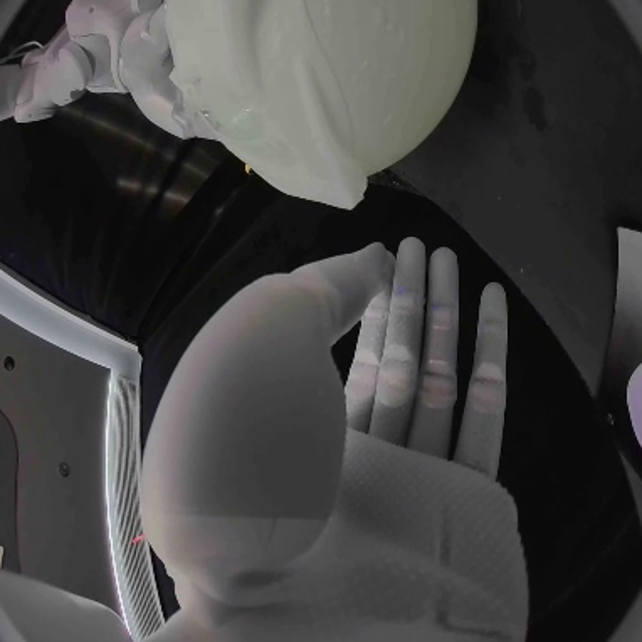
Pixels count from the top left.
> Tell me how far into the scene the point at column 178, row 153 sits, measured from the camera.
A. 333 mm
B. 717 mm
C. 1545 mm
B
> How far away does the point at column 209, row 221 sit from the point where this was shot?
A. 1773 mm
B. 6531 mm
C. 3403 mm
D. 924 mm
D
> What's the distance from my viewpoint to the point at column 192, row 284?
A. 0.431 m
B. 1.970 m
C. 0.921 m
C
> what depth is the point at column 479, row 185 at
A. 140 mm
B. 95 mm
A
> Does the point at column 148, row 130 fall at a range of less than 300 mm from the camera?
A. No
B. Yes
A
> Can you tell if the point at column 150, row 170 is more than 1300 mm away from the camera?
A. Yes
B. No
B
